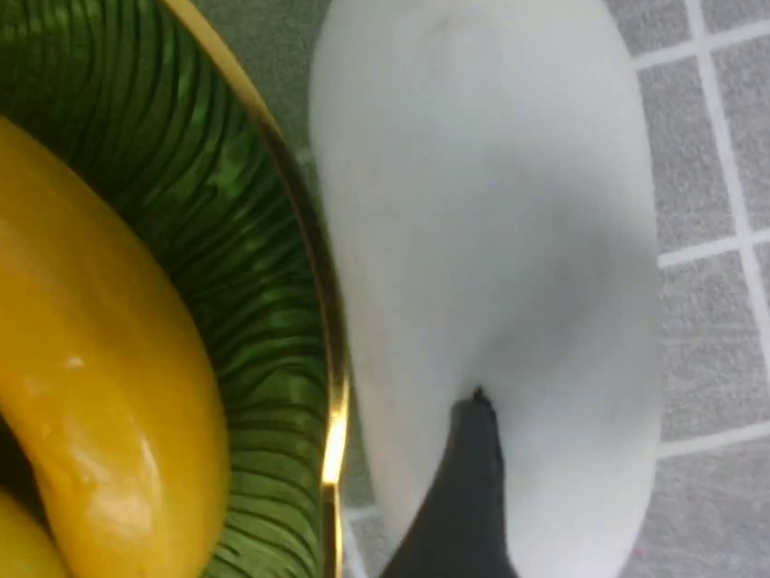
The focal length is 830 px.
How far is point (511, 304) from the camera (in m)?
0.134
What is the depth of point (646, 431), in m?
0.142
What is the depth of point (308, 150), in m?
0.177
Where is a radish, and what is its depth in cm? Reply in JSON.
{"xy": [489, 175], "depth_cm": 13.2}
